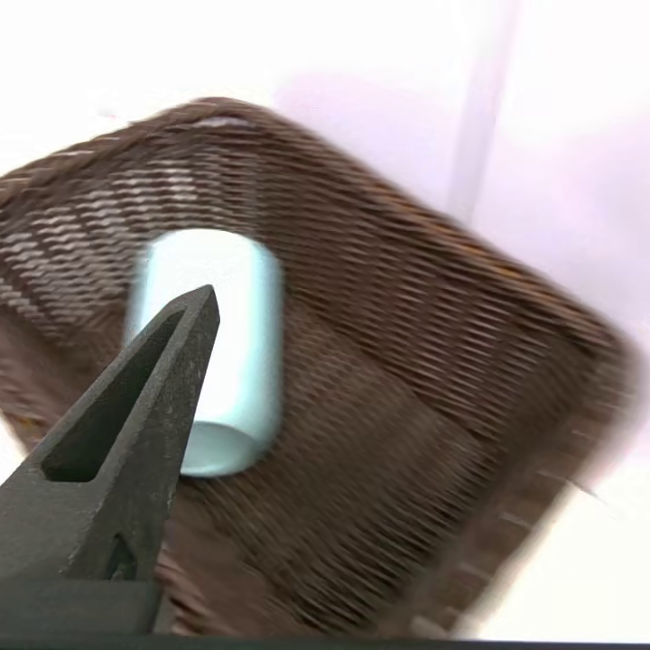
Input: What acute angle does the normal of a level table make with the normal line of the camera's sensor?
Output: 42 deg
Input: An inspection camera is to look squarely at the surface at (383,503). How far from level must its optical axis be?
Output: 88 deg
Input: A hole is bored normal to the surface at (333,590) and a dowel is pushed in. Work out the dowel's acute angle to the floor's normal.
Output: 0 deg
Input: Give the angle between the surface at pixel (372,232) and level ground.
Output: 79 deg
